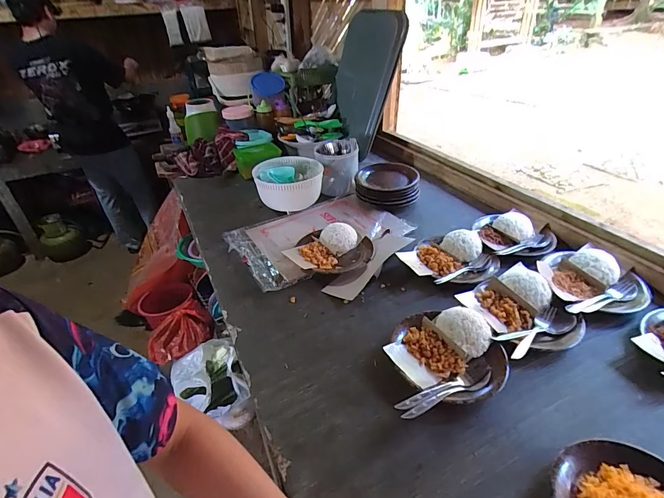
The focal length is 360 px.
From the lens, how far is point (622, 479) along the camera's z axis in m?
0.446

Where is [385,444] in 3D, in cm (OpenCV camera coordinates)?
(7.7, 28.0, 51.1)

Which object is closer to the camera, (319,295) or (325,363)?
(325,363)

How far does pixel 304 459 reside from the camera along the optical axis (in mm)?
500

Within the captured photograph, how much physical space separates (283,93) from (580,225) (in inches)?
43.94

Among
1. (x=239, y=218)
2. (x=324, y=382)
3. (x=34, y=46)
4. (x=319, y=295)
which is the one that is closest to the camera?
(x=324, y=382)

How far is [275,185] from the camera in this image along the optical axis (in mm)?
982

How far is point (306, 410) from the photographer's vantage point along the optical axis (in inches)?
22.06

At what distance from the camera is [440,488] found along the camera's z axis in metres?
0.468

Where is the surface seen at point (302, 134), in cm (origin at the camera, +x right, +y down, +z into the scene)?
(-11.6, -45.2, 140.3)

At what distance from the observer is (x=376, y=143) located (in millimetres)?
1380

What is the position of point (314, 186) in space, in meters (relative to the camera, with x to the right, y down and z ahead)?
(-0.050, -0.176, 0.999)

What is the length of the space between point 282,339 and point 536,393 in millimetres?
439

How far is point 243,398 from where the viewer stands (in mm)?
1351

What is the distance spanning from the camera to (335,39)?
68.23 inches

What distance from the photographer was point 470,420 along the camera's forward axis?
0.534 metres

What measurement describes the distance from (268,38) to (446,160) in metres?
1.419

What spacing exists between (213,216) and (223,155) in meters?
0.399

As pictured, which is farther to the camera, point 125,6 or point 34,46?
point 125,6

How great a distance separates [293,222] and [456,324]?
564 mm

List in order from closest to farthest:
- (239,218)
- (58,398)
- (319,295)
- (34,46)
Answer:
(58,398)
(319,295)
(239,218)
(34,46)

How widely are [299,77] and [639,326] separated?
132.9 centimetres

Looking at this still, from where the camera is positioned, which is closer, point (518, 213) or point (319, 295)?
point (319, 295)
